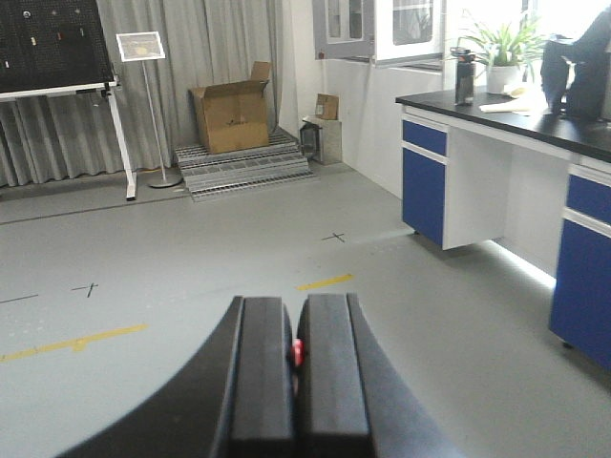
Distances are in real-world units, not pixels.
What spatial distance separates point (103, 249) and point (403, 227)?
1688 millimetres

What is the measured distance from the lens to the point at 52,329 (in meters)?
1.95

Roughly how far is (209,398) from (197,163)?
3589mm

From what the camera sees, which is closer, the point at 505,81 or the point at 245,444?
the point at 245,444

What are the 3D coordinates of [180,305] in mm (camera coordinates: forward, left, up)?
(2048, 493, -429)

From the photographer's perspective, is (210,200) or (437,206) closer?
(437,206)

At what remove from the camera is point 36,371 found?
5.588 feet

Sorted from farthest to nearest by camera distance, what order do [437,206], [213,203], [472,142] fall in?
[213,203] → [437,206] → [472,142]

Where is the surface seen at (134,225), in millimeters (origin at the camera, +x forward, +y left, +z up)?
(2946, 1001, -116)

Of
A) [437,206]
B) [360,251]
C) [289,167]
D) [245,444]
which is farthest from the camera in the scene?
[289,167]

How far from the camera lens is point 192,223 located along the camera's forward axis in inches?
114.99

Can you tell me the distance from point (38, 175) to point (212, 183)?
147.4 centimetres

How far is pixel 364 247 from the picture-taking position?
8.072ft

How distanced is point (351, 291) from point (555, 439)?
91.5 centimetres

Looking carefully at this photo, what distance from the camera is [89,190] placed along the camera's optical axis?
3.64m

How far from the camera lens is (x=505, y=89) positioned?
208.7cm

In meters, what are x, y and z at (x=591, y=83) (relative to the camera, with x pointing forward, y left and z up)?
(1.513, -0.946, 0.395)

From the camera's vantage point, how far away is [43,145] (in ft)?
12.26

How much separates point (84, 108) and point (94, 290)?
2.02 meters

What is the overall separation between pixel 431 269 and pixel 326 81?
2279 mm

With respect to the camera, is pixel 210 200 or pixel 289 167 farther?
pixel 289 167

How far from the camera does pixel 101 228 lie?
2.93 m

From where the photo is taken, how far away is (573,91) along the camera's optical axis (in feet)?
5.24
